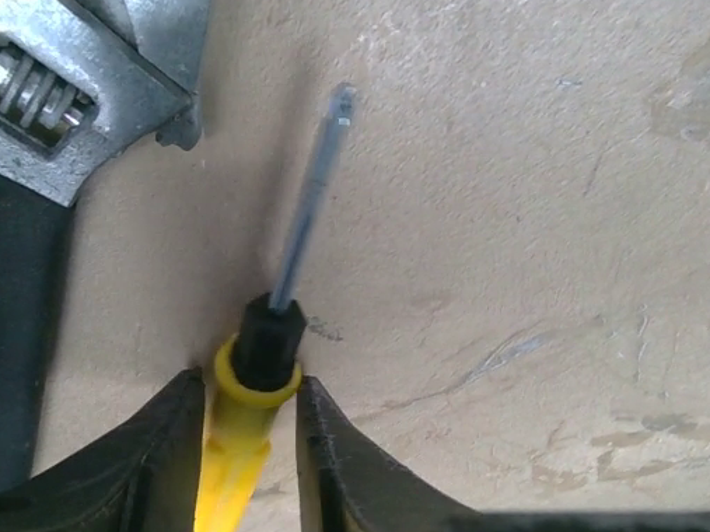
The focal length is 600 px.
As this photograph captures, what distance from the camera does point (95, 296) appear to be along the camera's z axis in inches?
4.86

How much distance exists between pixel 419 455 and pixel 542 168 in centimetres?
10.1

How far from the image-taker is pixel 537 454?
19.5 centimetres

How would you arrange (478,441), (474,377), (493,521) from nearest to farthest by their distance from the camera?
1. (493,521)
2. (474,377)
3. (478,441)

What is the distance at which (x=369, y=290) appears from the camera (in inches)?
5.33

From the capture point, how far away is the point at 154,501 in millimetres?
80

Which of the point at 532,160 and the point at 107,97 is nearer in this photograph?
the point at 107,97

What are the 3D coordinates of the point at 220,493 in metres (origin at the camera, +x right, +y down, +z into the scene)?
(-0.036, 0.061, 0.155)

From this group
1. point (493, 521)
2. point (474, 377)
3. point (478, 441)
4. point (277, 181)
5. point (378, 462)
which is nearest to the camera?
point (493, 521)

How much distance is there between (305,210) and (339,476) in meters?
0.052

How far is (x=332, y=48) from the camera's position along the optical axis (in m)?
0.098

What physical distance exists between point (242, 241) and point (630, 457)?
0.156 m

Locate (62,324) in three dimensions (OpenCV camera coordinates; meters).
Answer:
(-0.065, 0.013, 0.127)

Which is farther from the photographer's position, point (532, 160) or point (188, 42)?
point (532, 160)

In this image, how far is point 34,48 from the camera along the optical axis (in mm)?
78

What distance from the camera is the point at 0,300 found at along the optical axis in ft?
0.360

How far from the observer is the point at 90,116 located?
87mm

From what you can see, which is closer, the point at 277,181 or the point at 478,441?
the point at 277,181

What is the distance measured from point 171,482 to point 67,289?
52 millimetres

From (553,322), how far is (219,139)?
9.4cm

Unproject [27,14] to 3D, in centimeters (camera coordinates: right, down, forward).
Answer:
(-4.3, -3.3, 7.5)

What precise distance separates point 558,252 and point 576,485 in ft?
0.370

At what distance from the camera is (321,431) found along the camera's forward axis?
0.102 metres
